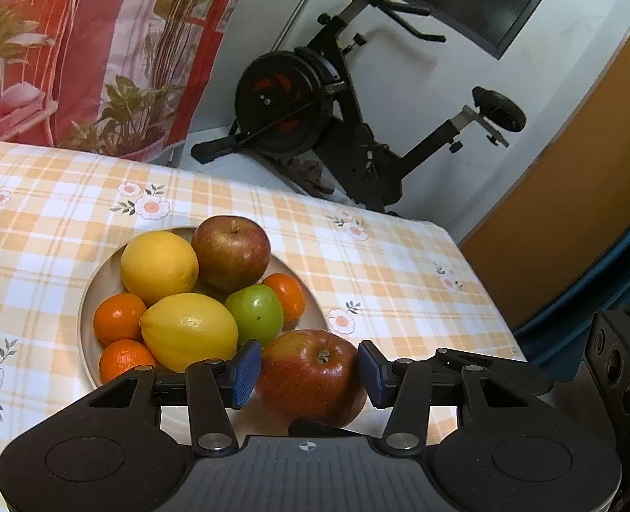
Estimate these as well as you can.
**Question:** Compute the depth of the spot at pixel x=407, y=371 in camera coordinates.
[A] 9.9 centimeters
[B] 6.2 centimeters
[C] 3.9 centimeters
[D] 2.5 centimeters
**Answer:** A

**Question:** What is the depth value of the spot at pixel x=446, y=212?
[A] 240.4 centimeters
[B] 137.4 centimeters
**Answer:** B

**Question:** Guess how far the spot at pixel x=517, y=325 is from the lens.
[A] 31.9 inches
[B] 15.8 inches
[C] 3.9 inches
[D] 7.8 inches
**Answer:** A

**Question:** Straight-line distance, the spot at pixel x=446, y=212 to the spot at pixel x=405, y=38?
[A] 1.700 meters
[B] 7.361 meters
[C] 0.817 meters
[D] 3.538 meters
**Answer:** C

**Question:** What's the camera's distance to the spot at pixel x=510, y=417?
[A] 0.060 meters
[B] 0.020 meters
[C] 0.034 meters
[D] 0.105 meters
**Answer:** A

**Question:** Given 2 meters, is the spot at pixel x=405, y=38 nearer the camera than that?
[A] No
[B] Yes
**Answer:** B

